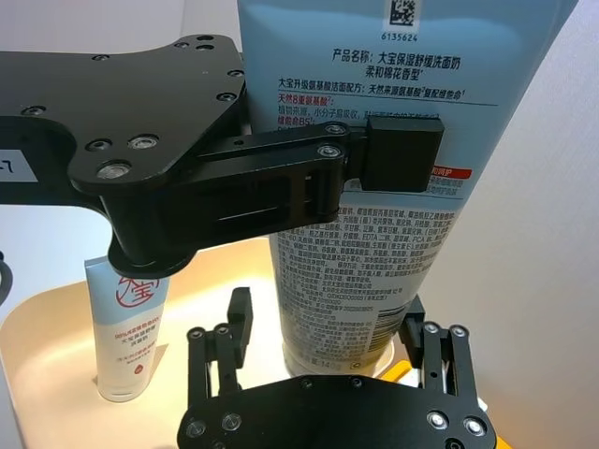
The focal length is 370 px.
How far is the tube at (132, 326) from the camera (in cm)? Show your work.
True size ~ 5.5 cm
Endpoints: (93, 331), (160, 324)
Apparent size = sqrt((160 - 93)**2 + (331 - 324)**2) = 67 px
Depth = focal length * true size / apparent size = 370 * 5.5 / 67 = 30.4 cm
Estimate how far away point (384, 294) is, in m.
0.12
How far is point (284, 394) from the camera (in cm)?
11.6
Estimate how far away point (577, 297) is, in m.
0.31
